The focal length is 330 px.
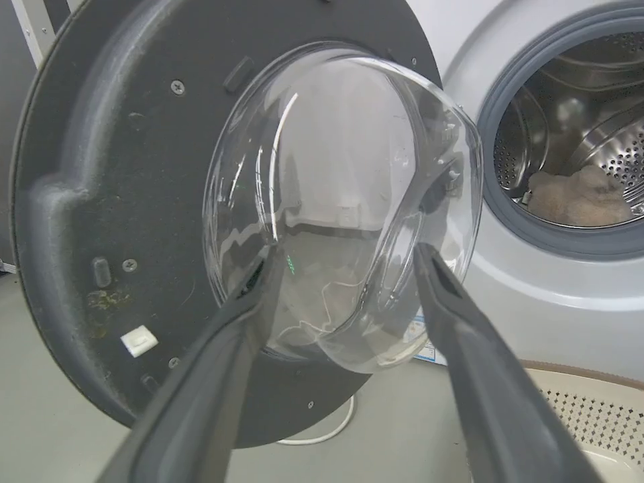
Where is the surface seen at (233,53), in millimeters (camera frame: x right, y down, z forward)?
(-59, -125, 218)

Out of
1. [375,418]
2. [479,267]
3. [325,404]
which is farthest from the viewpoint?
[375,418]

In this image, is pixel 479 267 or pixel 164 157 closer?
pixel 164 157

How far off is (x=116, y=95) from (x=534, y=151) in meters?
0.86

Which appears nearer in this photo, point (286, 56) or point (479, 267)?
point (286, 56)

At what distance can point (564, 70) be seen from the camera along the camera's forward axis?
626 millimetres

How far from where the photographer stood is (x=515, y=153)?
772 mm

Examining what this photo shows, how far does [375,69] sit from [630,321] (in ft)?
1.80

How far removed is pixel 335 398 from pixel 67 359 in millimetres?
263

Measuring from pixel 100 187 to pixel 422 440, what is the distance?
0.64m

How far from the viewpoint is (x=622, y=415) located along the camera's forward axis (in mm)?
459

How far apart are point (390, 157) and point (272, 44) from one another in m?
0.12

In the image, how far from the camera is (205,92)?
21.3 centimetres

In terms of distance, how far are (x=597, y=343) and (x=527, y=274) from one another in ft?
0.53

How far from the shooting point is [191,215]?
223 mm

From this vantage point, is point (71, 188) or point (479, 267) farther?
point (479, 267)

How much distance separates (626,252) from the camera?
17.10 inches

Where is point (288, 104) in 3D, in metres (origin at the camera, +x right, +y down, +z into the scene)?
(-0.024, -0.097, 0.232)

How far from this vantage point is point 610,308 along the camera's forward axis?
1.523 feet

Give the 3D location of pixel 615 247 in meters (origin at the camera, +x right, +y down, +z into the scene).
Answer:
(0.437, 0.009, 0.441)

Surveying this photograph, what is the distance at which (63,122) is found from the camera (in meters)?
0.18

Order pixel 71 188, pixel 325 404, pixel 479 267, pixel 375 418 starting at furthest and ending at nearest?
pixel 375 418 → pixel 479 267 → pixel 325 404 → pixel 71 188

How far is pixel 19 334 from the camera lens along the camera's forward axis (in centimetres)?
115.7
